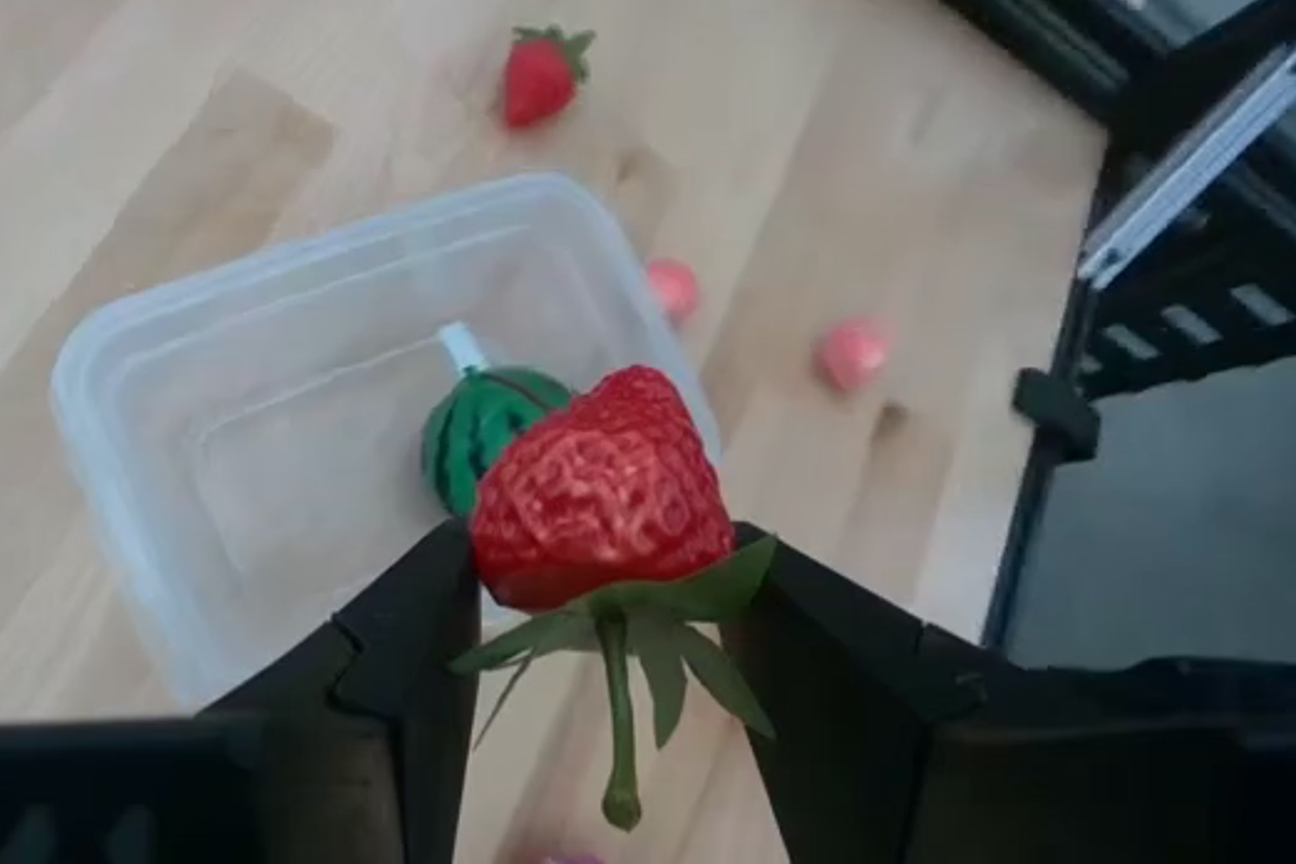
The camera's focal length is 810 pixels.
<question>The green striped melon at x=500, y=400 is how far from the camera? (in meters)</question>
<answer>around 0.270 m</answer>
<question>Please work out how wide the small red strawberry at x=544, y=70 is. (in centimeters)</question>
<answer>around 3.2 cm</answer>
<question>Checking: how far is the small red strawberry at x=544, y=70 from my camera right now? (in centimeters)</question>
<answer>around 33.9 cm</answer>
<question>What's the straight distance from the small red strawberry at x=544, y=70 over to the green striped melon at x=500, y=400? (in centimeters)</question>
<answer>around 15.8 cm</answer>
